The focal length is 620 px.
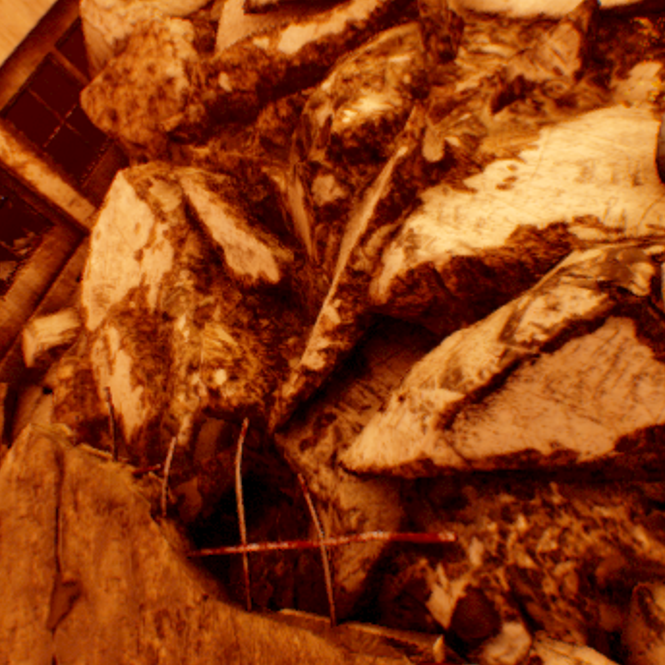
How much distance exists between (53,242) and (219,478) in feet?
19.7

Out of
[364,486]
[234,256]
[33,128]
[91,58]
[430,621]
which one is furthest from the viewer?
[33,128]

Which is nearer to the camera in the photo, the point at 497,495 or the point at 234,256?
the point at 497,495

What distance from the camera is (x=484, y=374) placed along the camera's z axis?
2.91m

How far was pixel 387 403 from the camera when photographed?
343 cm

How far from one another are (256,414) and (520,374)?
5.51 ft

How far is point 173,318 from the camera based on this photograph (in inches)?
226

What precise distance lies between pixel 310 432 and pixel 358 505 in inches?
24.0

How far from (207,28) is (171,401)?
5.92 meters

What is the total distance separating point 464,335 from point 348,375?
112 cm

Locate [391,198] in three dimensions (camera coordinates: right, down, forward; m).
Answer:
(0.36, -0.89, 4.03)

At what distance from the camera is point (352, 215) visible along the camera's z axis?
4283 mm

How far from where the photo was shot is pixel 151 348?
581 cm

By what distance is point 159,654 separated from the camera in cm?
348

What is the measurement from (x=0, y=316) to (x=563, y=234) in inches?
301

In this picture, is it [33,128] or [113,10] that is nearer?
[113,10]

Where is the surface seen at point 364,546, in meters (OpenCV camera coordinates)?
(0.15, 1.17, 3.60)

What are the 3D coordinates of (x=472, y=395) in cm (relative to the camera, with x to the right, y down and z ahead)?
(62, 27, 294)

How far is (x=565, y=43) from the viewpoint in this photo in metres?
5.11

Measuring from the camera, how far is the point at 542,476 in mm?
3512

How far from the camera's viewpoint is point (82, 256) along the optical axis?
9.03m

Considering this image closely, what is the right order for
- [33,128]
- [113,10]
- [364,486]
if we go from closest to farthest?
[364,486], [113,10], [33,128]

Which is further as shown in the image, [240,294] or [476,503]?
[240,294]
